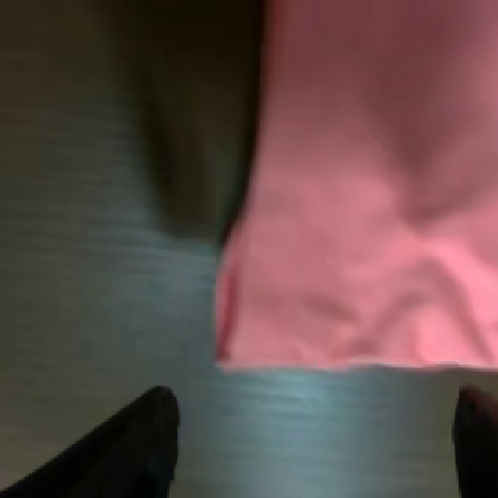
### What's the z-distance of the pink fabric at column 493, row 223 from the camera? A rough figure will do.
Approx. 13 cm

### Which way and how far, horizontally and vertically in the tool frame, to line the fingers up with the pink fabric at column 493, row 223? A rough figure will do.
5 cm to the right and 2 cm up

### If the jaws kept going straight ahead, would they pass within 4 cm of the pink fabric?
No

